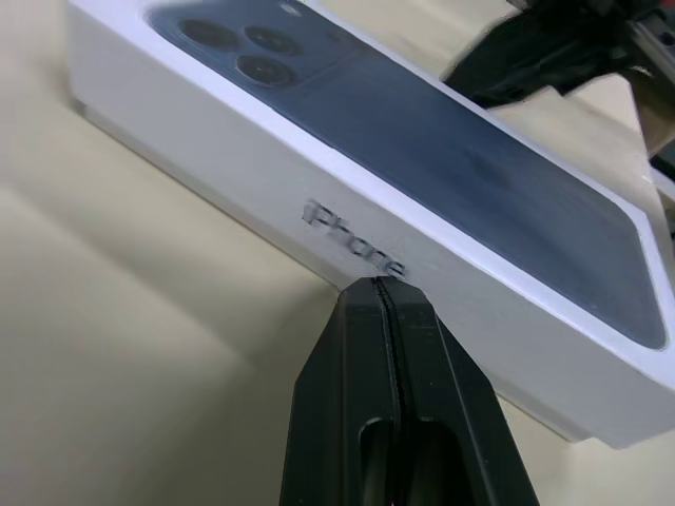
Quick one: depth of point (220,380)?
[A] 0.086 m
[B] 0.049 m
A
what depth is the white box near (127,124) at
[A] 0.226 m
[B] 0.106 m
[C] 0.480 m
B
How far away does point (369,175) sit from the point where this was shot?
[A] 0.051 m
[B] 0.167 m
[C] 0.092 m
C
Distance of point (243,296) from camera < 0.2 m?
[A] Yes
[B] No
A
